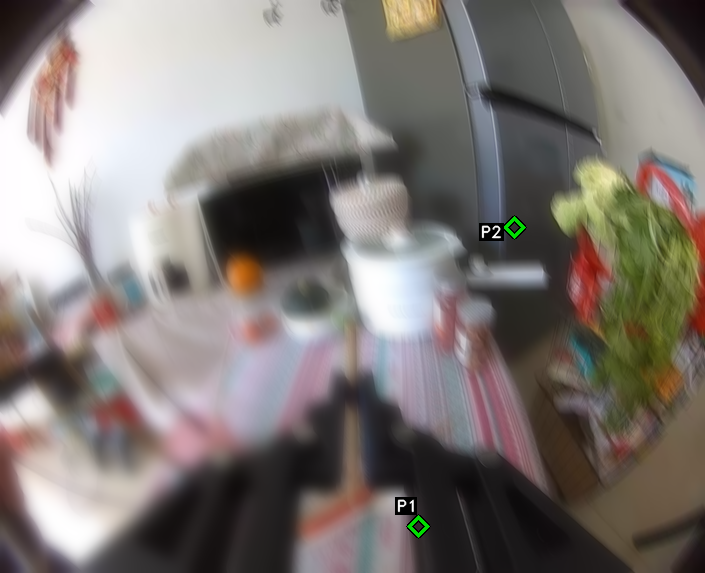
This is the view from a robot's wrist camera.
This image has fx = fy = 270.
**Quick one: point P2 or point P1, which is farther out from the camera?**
It's point P2.

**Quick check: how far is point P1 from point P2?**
It's about 66.5 cm.

